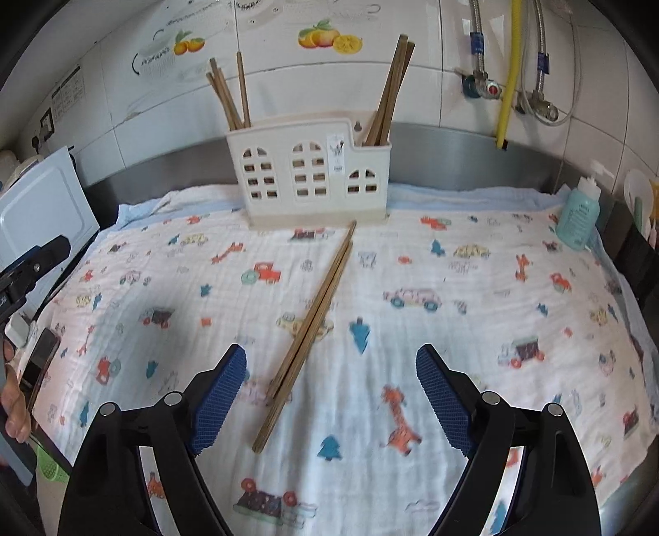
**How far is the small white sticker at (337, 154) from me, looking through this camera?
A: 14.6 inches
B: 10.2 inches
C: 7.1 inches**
B

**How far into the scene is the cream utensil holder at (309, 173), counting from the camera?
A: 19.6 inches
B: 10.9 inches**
B

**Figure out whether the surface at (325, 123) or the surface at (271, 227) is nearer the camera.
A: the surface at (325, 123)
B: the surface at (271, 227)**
A

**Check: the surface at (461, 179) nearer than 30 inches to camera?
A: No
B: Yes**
B

